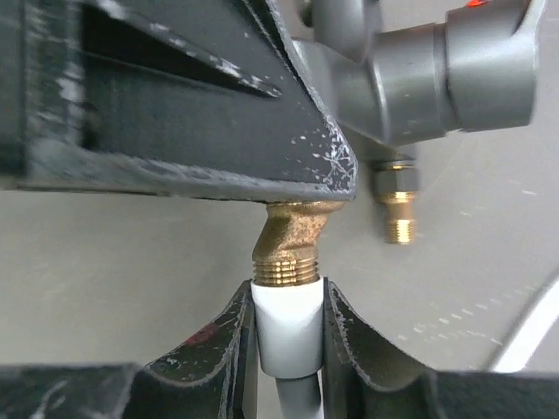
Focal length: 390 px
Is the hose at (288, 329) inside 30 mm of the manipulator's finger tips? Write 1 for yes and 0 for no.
0
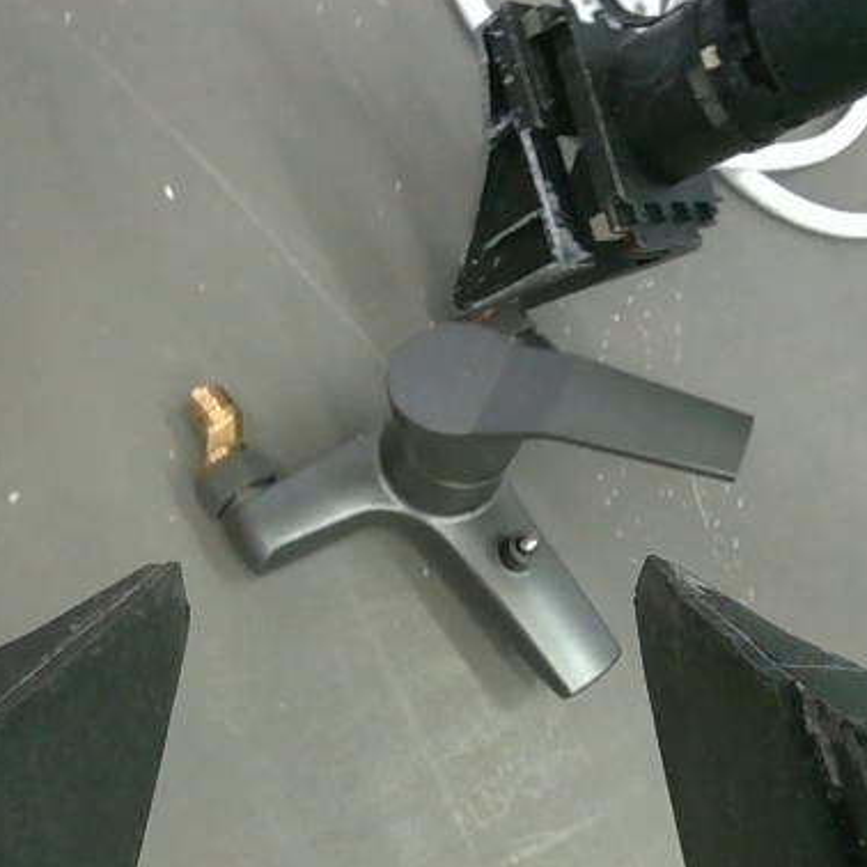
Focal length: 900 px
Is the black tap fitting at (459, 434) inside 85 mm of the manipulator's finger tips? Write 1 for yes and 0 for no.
0
